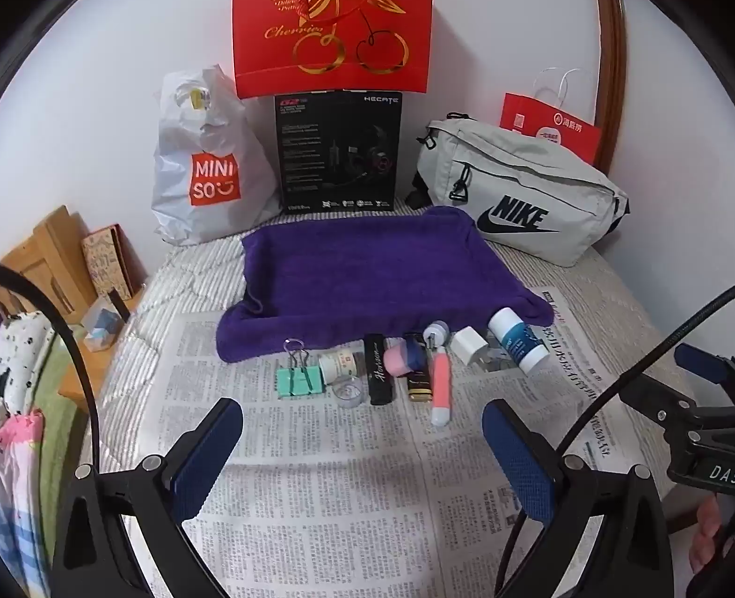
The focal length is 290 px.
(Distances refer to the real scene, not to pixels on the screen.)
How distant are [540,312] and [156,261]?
0.85 m

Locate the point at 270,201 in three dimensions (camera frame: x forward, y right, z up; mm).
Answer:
(487, -176, 181)

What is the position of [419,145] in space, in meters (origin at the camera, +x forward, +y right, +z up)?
(0.530, 0.108, 0.320)

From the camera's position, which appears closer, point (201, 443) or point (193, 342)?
point (201, 443)

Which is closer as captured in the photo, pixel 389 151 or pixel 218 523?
pixel 218 523

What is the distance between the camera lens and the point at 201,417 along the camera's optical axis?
225 mm

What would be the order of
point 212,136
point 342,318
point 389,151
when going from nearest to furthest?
1. point 342,318
2. point 212,136
3. point 389,151

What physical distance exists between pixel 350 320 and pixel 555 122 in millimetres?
568

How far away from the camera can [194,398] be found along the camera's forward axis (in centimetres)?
23.9

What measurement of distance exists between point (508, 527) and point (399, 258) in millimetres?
357

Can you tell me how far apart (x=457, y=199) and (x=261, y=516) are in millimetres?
488

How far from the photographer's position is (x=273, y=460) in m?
0.20

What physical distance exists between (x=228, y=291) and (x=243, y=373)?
0.471ft

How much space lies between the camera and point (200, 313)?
0.32 metres

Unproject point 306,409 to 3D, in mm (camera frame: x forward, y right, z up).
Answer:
(244, -55, -100)

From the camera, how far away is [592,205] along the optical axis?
1.182 feet

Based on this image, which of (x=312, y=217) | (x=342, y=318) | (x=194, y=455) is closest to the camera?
(x=194, y=455)

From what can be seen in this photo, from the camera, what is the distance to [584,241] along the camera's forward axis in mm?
394

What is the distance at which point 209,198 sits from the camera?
1.258 ft

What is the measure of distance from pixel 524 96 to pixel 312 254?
0.52 metres

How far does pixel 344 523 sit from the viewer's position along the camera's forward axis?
6.44 inches

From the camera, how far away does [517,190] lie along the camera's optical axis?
0.40 metres

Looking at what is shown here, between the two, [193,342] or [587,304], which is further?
[587,304]
